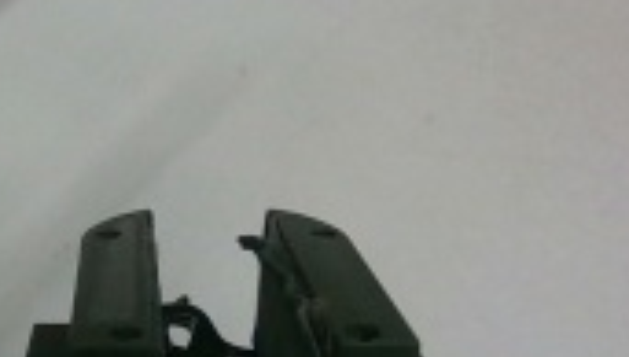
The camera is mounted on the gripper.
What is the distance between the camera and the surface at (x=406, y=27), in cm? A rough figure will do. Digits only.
25
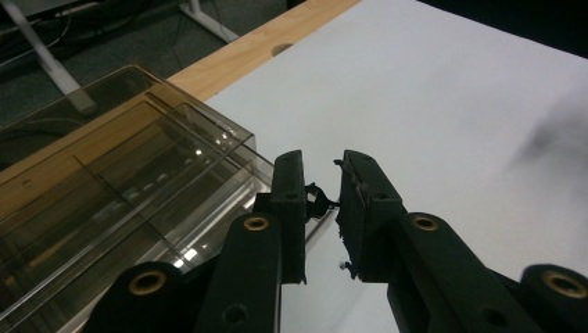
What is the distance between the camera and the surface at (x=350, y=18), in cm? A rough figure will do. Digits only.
49
